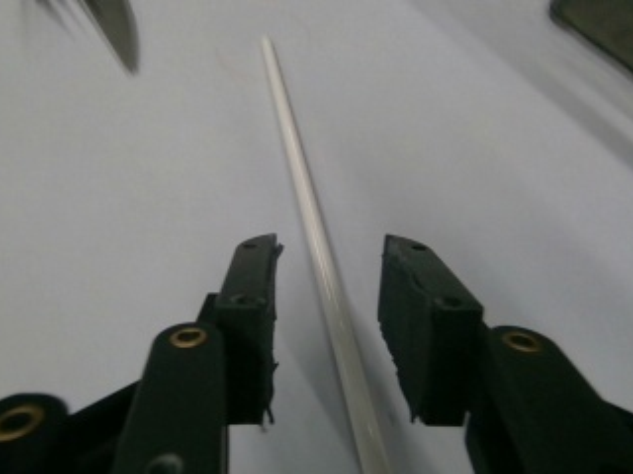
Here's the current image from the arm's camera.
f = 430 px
[request] Compute the depth of point (x=137, y=125) in camera coordinates. A rough figure will do. Don't use digits.
[reply] Sixteen centimetres
[request] Compute the depth of point (x=238, y=374) in camera coordinates. A rough figure will do. Don't use digits.
[reply] Seven centimetres
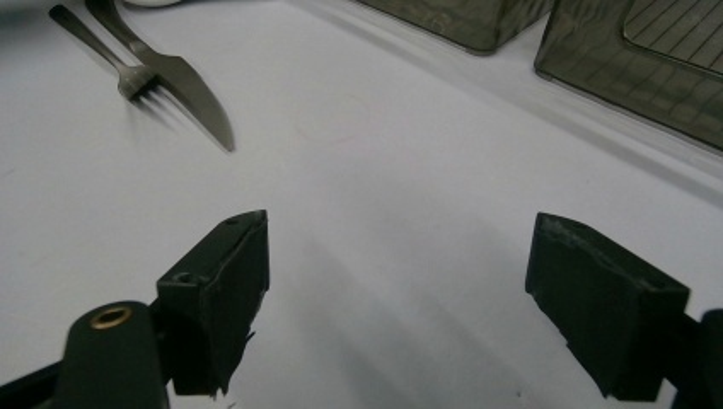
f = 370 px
[request] Compute the depth of point (x=304, y=324) in camera coordinates. A rough figure will do. Don't use digits.
[reply] Thirteen centimetres
[request] Compute the depth of point (x=128, y=154) in camera coordinates. A rough figure will do. Don't use digits.
[reply] Nineteen centimetres
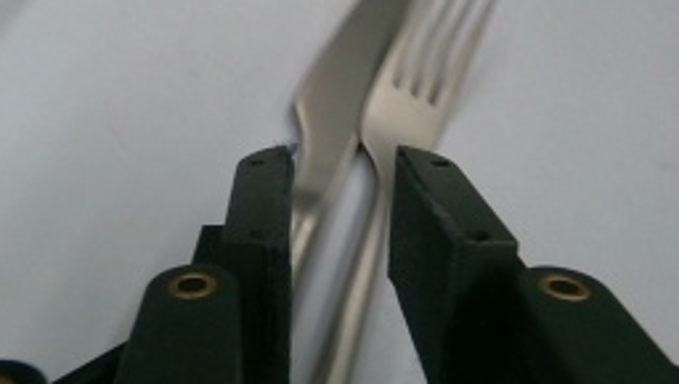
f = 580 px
[request] Compute the depth of point (x=327, y=316) in camera coordinates. A rough figure will do. Don't use digits.
[reply] Fourteen centimetres
[request] Compute the depth of point (x=669, y=133) in camera coordinates. A rough figure will do. Don't use digits.
[reply] Eighteen centimetres
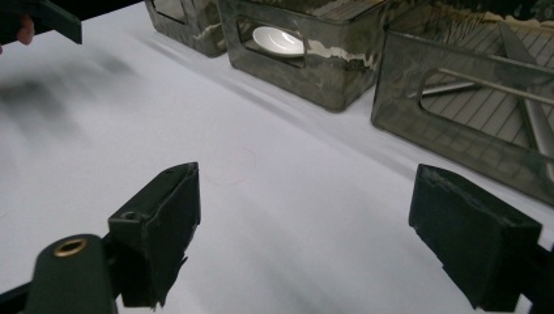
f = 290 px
[request] Compute the depth of point (x=369, y=29) in camera coordinates. A rough figure will do. Don't use digits.
[reply] Twenty-one centimetres
[request] Compute the depth of point (x=382, y=263) in camera coordinates. A rough figure will do. Don't use digits.
[reply] Fifteen centimetres
